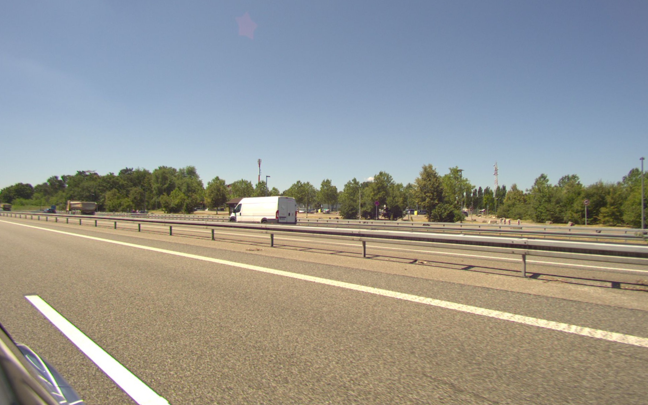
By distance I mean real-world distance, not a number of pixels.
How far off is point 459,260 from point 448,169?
46.5 meters

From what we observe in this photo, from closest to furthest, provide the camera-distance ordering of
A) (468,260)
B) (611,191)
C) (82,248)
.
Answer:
1. (468,260)
2. (82,248)
3. (611,191)

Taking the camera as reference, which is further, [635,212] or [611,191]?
[611,191]

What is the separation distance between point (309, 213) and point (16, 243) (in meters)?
15.3

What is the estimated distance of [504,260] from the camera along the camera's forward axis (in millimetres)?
9377

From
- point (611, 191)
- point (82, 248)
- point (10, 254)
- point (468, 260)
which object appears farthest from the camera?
point (611, 191)

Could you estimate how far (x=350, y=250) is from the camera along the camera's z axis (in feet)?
38.1

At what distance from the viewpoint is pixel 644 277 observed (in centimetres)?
710

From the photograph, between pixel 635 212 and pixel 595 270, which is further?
pixel 635 212

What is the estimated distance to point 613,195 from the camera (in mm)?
36778

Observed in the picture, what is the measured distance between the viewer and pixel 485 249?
23.7 ft

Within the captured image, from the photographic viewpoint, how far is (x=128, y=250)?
11.5m

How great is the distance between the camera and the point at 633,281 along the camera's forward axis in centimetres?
654

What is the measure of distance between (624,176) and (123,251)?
99073mm

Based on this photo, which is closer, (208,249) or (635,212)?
(208,249)

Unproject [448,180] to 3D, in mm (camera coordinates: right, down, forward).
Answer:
(18494, -3191, 51333)

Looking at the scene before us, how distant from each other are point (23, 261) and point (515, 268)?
504 inches

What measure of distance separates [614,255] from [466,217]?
39120 mm

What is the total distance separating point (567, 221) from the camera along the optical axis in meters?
41.1

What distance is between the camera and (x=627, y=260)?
19.0 feet

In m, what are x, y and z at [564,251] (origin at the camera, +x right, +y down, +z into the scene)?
(4.42, 0.87, 6.38)

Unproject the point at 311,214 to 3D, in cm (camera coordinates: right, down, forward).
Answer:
(-84, 83, 2408)

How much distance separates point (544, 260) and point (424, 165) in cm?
3819
